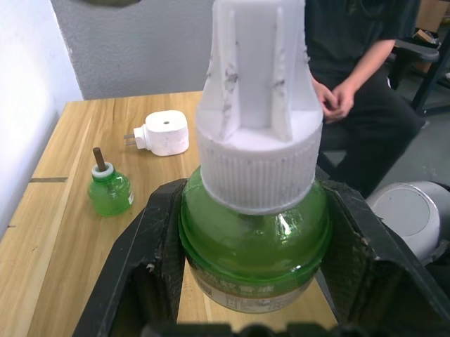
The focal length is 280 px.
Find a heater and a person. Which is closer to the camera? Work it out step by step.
Heater: at (162, 134), depth: about 34.3 cm
Person: at (358, 92), depth: about 89.5 cm
Depths: 34.3 < 89.5
Closer to the camera: heater
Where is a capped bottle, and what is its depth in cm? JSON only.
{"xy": [254, 232], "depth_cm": 6.3}
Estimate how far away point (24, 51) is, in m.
0.397
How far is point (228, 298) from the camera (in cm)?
7.2
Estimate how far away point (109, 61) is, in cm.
63.1
